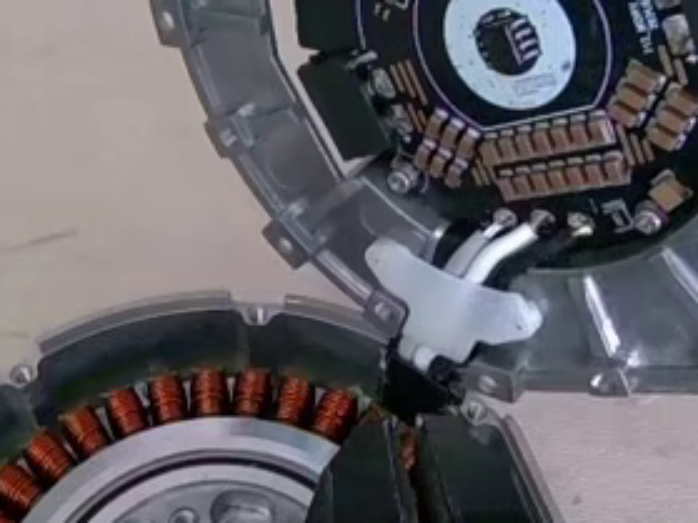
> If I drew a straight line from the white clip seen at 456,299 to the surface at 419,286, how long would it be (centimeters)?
0.5 cm.
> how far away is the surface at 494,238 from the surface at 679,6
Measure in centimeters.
3.5 cm.
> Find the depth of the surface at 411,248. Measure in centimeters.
12.8 cm.
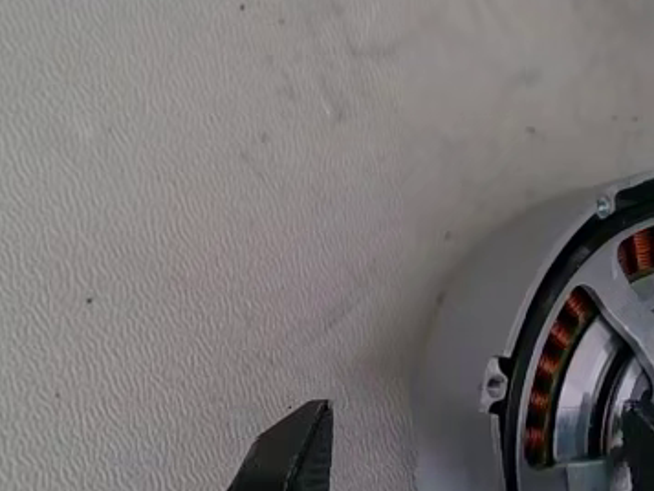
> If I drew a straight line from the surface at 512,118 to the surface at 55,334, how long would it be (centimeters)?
8.9 cm.
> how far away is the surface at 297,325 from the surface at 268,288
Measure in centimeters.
0.8 cm.
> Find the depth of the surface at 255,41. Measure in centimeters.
12.3 cm.
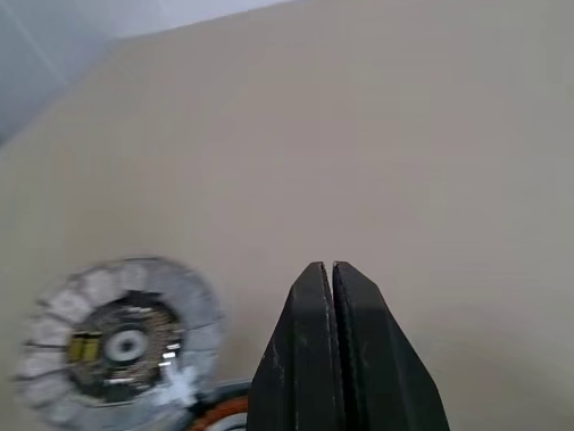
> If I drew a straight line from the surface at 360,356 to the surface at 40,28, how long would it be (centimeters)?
104.4 cm.
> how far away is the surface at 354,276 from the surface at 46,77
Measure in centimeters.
105.6 cm.
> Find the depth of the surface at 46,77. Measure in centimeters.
94.9 cm.
